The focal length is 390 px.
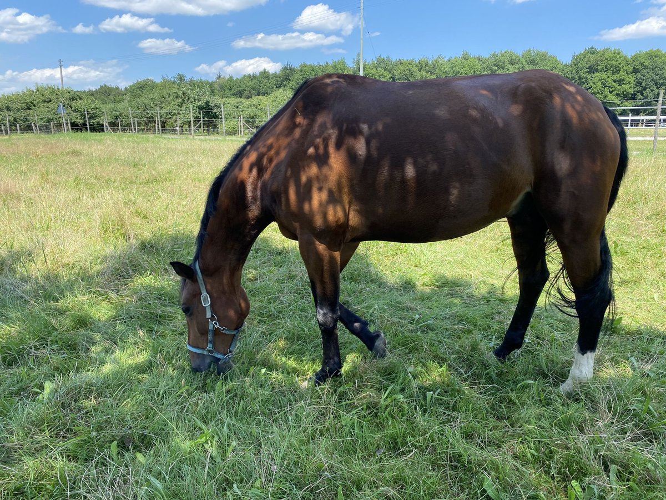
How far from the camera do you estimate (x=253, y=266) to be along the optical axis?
5.05 m

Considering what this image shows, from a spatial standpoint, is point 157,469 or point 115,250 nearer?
point 157,469

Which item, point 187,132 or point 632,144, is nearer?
point 632,144

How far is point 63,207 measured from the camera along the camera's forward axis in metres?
6.05

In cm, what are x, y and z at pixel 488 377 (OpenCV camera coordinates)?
(117, 96, 292)

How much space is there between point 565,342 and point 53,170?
36.2ft

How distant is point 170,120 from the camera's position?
3672 centimetres

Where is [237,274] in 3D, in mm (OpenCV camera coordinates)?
(-713, 181, 2916)

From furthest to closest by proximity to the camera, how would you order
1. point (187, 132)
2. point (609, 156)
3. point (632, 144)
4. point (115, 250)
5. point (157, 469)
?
1. point (187, 132)
2. point (632, 144)
3. point (115, 250)
4. point (609, 156)
5. point (157, 469)

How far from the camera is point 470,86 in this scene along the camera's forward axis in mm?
2561

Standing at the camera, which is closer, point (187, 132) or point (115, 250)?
point (115, 250)

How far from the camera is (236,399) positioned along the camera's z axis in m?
2.63

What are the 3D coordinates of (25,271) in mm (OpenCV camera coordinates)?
(-3525, 245, 4465)

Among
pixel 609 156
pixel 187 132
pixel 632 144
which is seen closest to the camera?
pixel 609 156

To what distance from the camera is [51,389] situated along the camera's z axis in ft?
8.68

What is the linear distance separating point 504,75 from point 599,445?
2.38m

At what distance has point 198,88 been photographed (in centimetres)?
4800

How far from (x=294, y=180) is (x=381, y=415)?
1599 millimetres

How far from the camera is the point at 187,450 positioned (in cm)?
217

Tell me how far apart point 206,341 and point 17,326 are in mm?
2020

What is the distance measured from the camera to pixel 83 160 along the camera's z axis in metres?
11.7

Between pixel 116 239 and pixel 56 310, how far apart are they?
175 cm

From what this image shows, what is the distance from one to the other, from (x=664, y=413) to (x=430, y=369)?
4.68 ft
